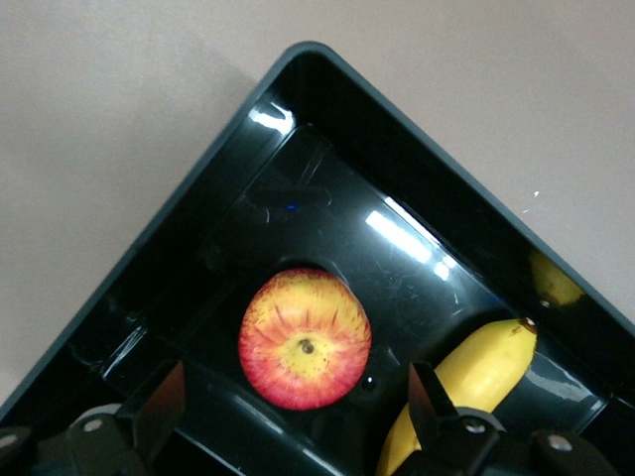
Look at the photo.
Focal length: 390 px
how far is the hand from the banana seen at (481, 371) at the finger tips
[centimetres]
=> 13.0 cm
how about the small round red-and-yellow streaked apple seen at (305, 329), up or down from the tool axis in the gripper cam?
=> Up
Along the approach axis, how far is the small round red-and-yellow streaked apple seen at (305, 329) ahead of the jaws, in centimetres?
=> 2.9 cm
